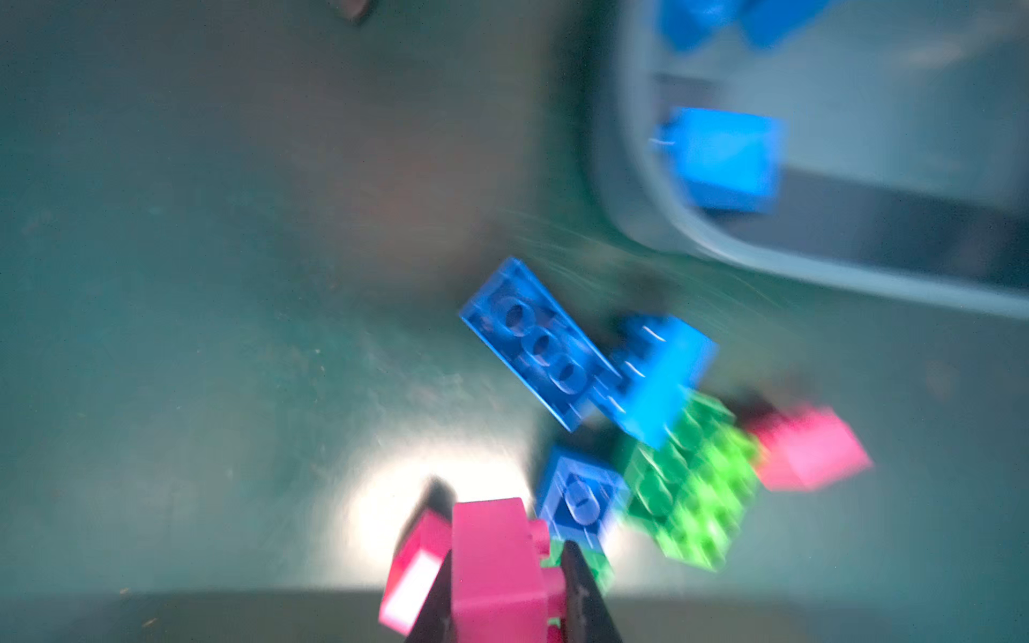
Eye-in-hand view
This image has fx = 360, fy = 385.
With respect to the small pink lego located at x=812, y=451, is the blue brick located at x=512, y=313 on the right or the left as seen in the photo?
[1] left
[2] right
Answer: 1
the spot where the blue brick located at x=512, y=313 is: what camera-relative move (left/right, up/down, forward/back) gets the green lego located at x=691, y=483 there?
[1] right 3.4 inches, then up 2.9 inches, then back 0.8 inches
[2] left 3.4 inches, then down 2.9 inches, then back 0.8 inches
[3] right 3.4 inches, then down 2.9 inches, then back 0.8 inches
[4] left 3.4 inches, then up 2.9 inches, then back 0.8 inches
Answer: 4
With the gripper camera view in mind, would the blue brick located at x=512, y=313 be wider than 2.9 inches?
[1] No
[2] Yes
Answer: 1
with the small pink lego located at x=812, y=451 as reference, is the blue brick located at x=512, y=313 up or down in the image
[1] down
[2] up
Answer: 2
